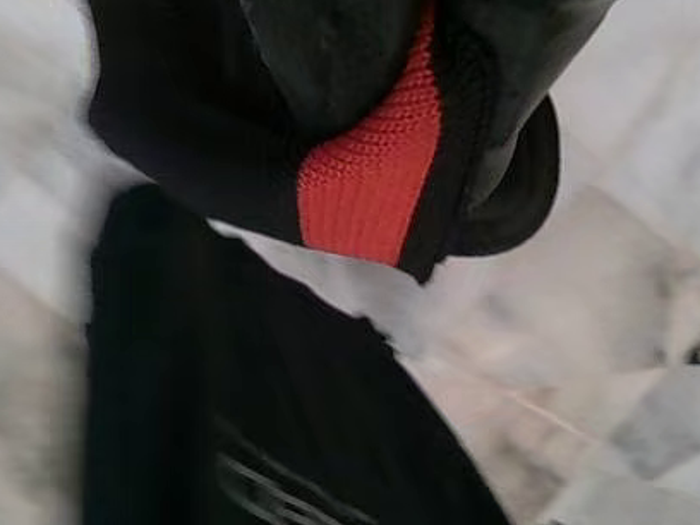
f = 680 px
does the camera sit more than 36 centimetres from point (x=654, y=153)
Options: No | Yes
Yes
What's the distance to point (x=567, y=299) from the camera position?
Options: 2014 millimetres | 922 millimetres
922 millimetres
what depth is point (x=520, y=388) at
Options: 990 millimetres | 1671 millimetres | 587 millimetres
990 millimetres
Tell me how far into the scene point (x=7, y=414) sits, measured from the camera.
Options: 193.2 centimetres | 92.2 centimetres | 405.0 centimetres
92.2 centimetres
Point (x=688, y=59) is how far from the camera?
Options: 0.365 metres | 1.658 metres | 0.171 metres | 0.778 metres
0.778 metres
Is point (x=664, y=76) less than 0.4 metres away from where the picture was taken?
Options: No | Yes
No
